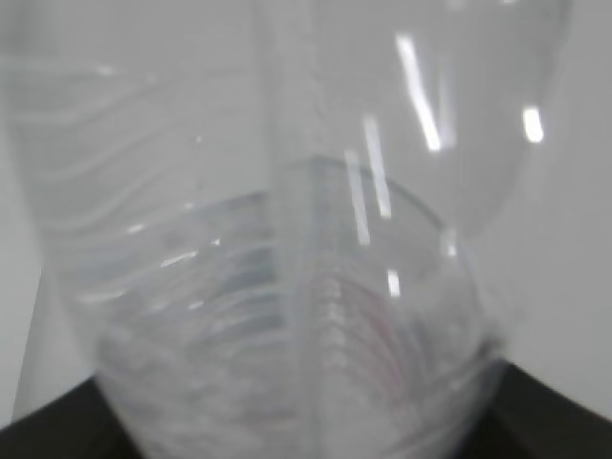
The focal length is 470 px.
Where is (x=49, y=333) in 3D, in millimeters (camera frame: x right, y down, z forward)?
(-244, 114, 446)

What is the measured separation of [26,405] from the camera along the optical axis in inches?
16.68

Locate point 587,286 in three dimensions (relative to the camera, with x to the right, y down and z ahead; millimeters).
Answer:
(197, 53, 334)

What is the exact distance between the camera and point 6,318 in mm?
411

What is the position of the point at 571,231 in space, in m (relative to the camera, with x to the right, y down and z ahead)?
(0.194, 0.015, 0.349)

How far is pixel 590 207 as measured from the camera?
1.140 ft

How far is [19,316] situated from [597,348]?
470 millimetres

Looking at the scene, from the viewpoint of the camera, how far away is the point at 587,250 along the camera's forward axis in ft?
1.117

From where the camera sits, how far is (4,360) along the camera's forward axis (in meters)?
0.404

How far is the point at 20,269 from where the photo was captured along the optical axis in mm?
433

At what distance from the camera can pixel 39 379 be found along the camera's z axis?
0.430m

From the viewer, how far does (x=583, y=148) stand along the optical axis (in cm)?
35.8

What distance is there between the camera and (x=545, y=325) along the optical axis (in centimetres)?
34.1
